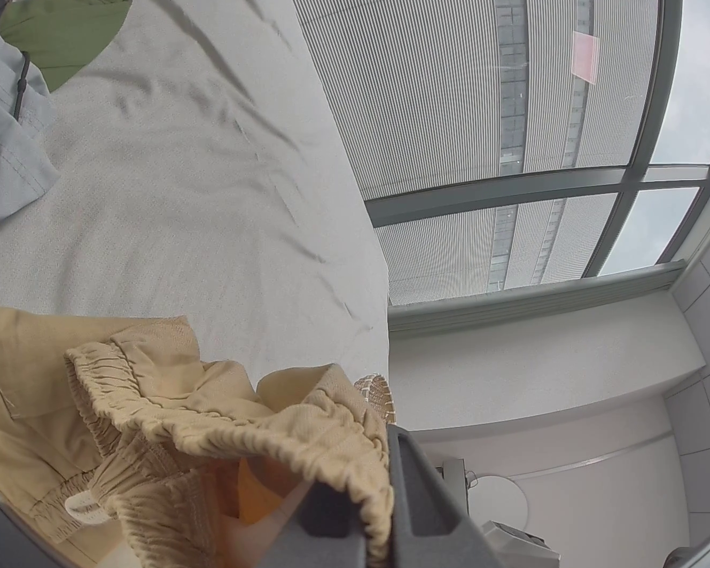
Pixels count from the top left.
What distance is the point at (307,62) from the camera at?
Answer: Around 0.760 meters.
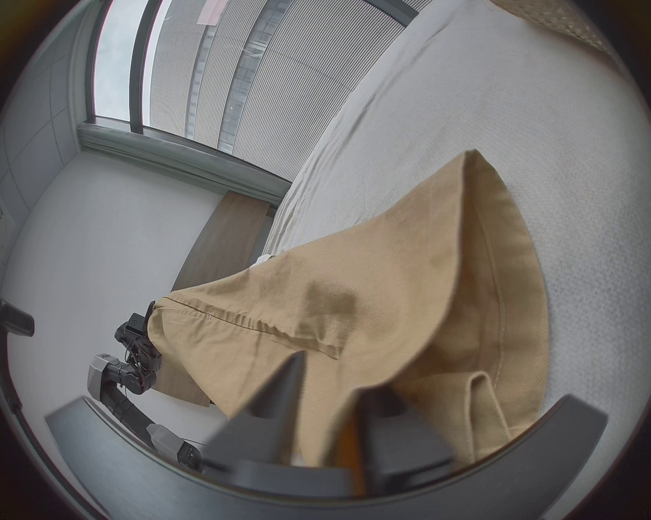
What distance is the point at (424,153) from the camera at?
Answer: Around 0.121 meters.
